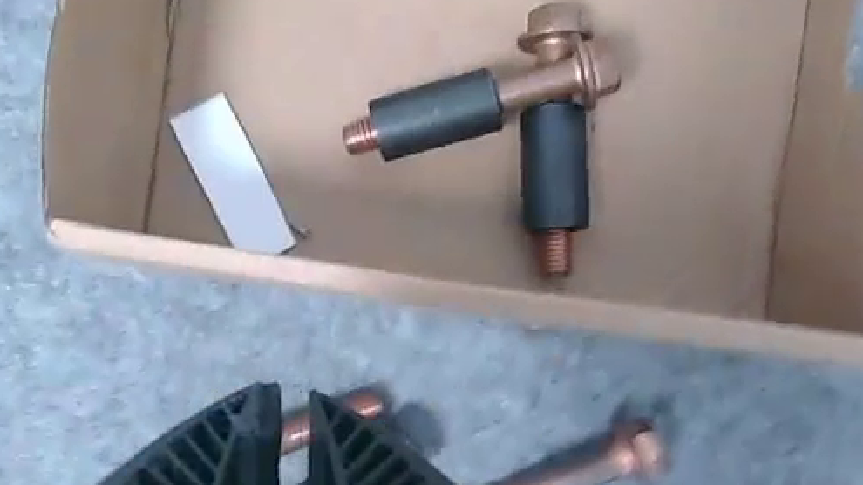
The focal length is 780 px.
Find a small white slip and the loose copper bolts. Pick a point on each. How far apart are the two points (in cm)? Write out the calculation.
Small white slip: pixel (231, 177), depth ≈ 23.2 cm
Loose copper bolts: pixel (565, 473), depth ≈ 21.7 cm
Gap in the image plane ≈ 12.6 cm
Depth gap = 23.2 - 21.7 = 1.5 cm
Total distance = √(gap in the image plane² + depth gap²) = √(12.6² + 1.5²) = 12.7 cm
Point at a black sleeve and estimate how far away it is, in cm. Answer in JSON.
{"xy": [443, 117], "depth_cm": 21.4}
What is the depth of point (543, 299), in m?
0.160
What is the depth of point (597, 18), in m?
0.234
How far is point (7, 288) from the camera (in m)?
0.234
